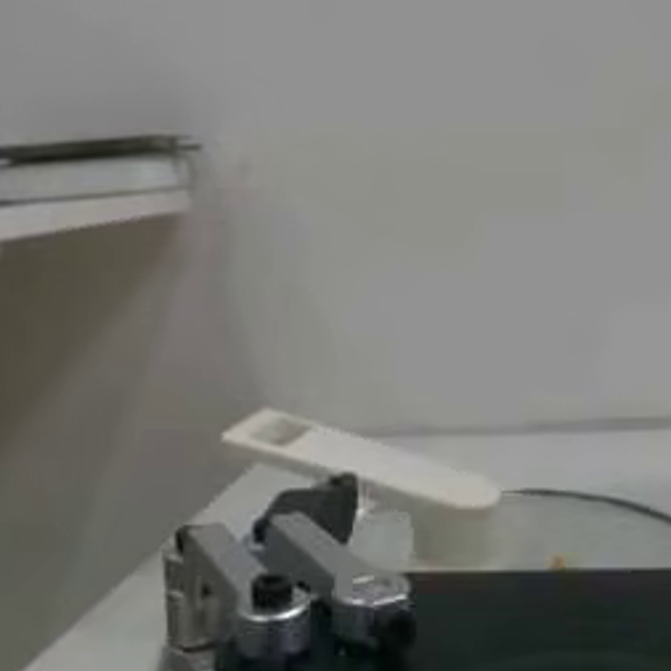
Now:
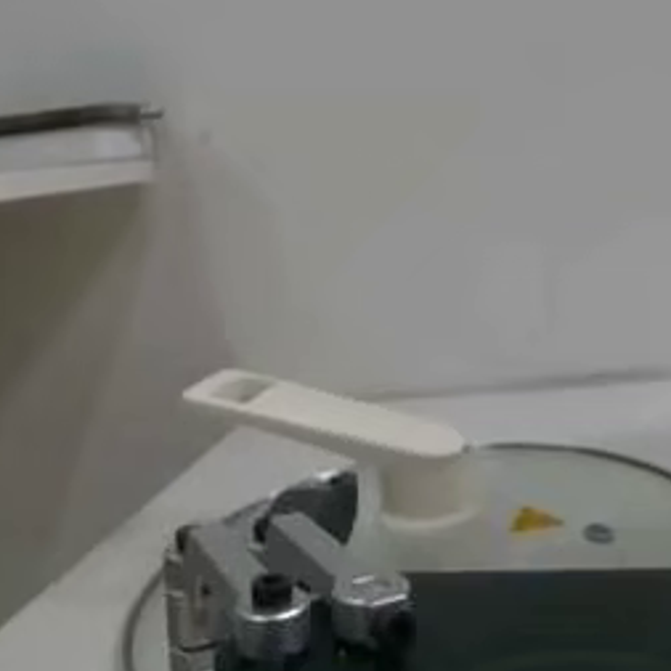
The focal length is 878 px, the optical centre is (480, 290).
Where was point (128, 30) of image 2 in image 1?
[170, 62]
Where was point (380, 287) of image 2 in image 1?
[408, 323]
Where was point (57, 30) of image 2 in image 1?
[100, 59]
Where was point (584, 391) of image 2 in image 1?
[607, 433]
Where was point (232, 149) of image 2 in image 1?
[267, 182]
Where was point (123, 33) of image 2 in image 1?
[165, 64]
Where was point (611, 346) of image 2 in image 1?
[634, 389]
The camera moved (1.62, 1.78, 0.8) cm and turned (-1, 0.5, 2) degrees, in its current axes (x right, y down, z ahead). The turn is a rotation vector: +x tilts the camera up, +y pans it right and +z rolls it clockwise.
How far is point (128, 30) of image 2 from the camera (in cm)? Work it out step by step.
In image 1: (170, 62)
Lens distortion: small
Corrected for the turn = (170, 62) rotated by (1, -0.5, -2) degrees = (152, 56)
Parallax in y = 56 − 30 = 26 px
Pixels from centre = 56 − 290 = -234 px
Depth = (focal length × move down − pixels from centre × move ahead) / parallax = (878 × 1.78 − (-234) × 0.8) / 26 = (1562.84 − (-187.2)) / 26 = 1750.04 / 26 = 67.3 cm
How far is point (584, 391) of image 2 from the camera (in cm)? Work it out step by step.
In image 1: (607, 433)
Lens distortion: small
Corrected for the turn = (607, 433) rotated by (1, -0.5, -2) degrees = (603, 413)
Parallax in y = 413 − 391 = 22 px
Pixels from centre = 413 − 290 = 123 px
Depth = (focal length × move down − pixels from centre × move ahead) / parallax = (878 × 1.78 − 123 × 0.8) / 22 = (1562.84 − 98.4) / 22 = 1464.44 / 22 = 66.6 cm
